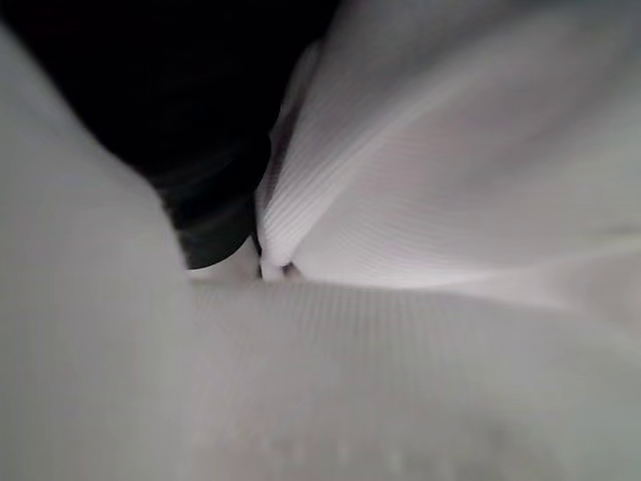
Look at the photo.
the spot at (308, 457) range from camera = 6.9 centimeters
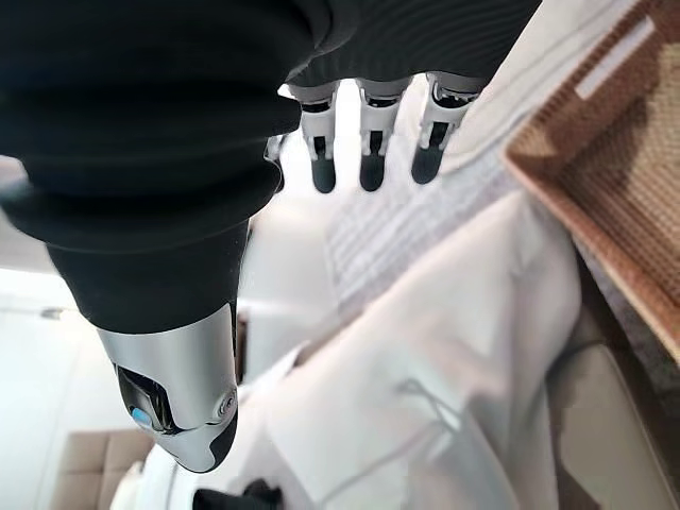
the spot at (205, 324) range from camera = 9.2 centimeters
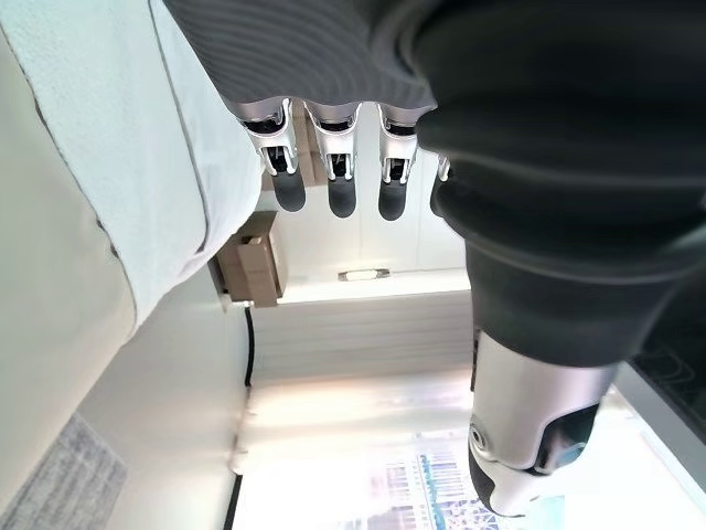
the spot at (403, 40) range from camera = 6.7 centimeters
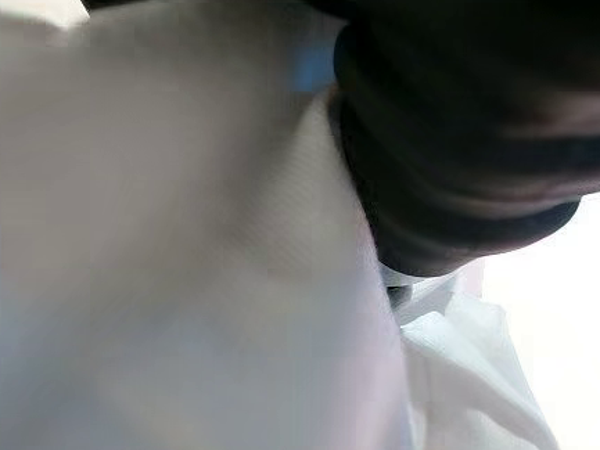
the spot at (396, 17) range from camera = 7.9 centimeters
